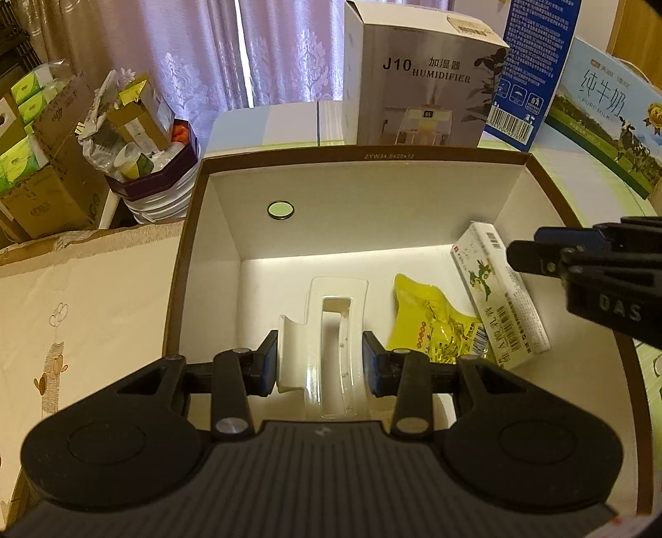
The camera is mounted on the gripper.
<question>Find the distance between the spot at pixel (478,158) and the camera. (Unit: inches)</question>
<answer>Along the camera's viewing axis, the spot at pixel (478,158) is 7.5 inches out.</answer>
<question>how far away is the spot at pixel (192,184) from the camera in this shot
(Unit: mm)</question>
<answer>In camera coordinates, the spot at pixel (192,184) has a depth of 809 millimeters.</answer>
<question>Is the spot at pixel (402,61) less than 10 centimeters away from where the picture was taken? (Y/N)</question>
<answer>N</answer>
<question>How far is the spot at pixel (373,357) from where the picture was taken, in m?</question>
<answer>In camera coordinates, the spot at pixel (373,357) has a depth of 0.110 meters.</answer>
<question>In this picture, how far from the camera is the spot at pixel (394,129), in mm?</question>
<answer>Looking through the camera, the spot at pixel (394,129) is about 262 millimeters away.</answer>
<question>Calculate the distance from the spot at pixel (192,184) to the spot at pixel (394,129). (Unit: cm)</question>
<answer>The spot at pixel (192,184) and the spot at pixel (394,129) sit about 71.0 centimeters from each other.</answer>
